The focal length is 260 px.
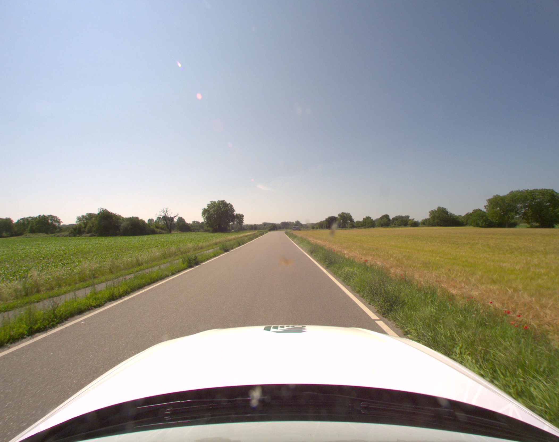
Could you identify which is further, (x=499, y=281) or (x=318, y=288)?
(x=499, y=281)

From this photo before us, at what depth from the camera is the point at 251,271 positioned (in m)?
9.29

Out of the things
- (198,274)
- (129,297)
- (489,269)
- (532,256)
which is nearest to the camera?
(129,297)

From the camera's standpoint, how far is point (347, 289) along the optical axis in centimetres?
651

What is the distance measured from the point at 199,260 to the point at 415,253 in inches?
521

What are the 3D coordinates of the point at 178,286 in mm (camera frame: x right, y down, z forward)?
(-2923, 1861, 7434)

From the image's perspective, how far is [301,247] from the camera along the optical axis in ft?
70.2

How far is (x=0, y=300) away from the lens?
8127 mm

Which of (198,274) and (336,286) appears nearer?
(336,286)

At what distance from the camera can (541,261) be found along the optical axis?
1158 cm

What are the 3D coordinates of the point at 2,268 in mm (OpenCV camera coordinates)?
(-19086, 3203, 17792)

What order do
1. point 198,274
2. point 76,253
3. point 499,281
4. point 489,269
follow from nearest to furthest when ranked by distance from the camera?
point 499,281 → point 198,274 → point 489,269 → point 76,253

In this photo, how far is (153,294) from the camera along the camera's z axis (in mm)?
6464

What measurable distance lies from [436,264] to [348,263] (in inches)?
158

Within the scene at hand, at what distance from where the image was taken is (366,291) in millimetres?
5568

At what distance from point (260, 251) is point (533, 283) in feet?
45.4

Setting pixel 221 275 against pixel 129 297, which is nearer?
pixel 129 297

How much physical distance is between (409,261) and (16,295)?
50.3 feet

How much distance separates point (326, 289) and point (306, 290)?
52cm

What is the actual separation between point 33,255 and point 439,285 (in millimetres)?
33771

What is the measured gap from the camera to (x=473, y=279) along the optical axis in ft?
25.3

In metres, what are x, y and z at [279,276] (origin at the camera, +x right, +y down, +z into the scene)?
(-0.01, 1.79, 8.45)

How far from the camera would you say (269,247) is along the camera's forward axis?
70.2 ft
